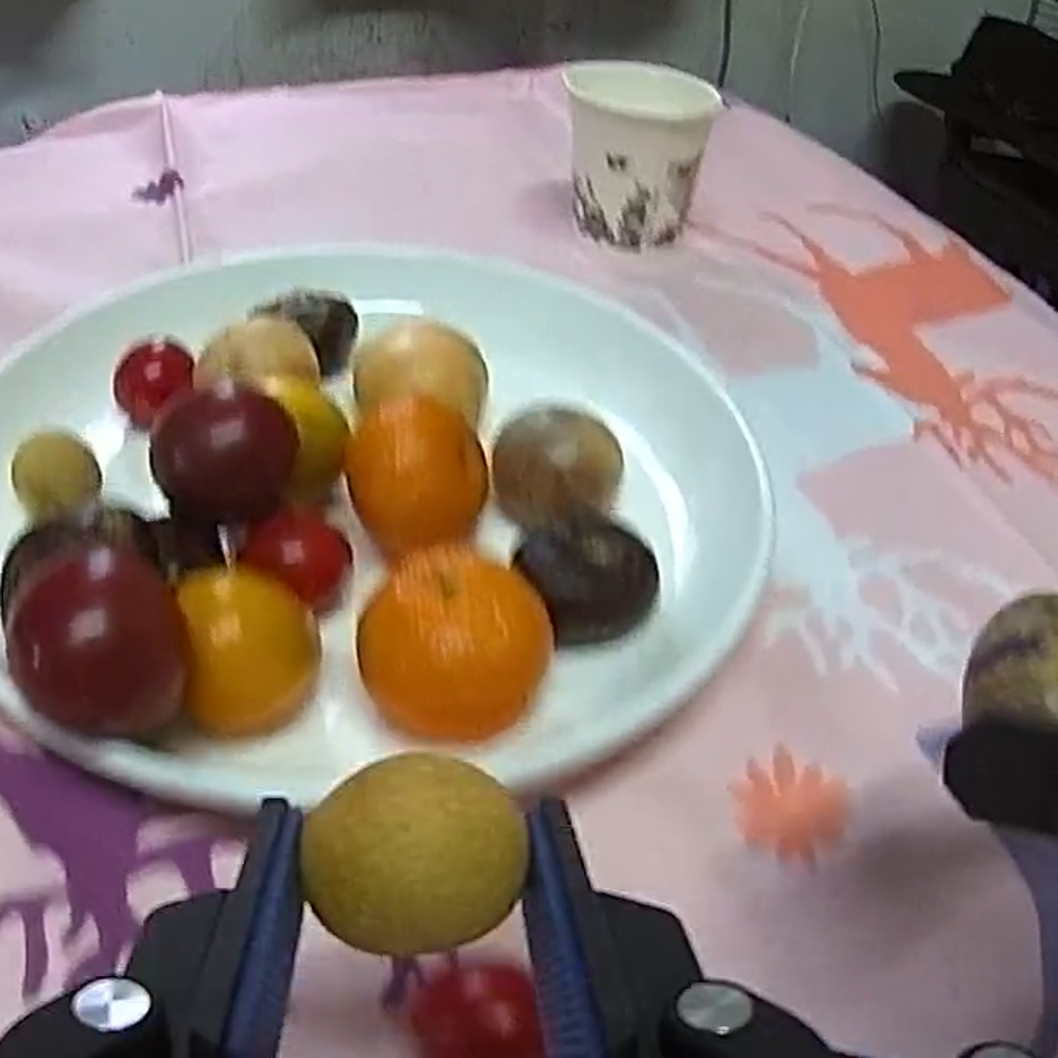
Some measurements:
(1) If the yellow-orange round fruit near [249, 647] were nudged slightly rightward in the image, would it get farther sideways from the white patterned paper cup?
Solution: no
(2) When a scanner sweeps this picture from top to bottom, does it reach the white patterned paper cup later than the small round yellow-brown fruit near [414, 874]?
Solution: no
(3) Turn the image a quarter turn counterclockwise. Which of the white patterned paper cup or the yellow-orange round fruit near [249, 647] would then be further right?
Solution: the yellow-orange round fruit
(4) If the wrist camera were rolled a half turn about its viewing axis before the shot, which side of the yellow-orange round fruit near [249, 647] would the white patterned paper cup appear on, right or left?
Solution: left
